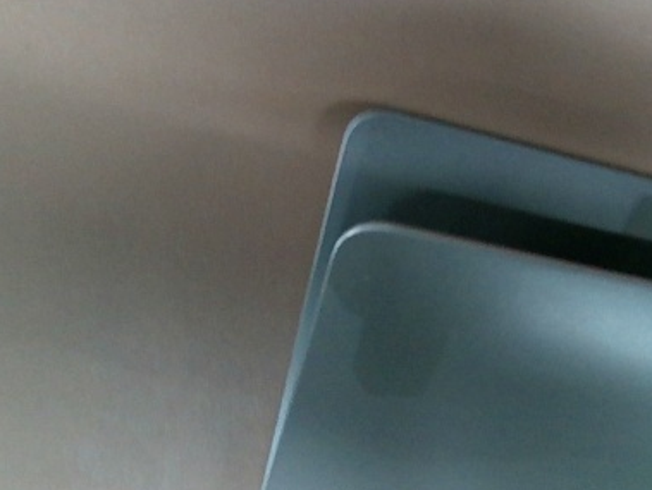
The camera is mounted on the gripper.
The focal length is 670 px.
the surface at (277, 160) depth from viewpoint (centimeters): 18.7
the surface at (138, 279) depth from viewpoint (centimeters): 20.8
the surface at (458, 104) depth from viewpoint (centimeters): 17.7
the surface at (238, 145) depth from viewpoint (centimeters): 18.6
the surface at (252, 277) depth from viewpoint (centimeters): 20.6
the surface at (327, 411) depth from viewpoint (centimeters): 22.4
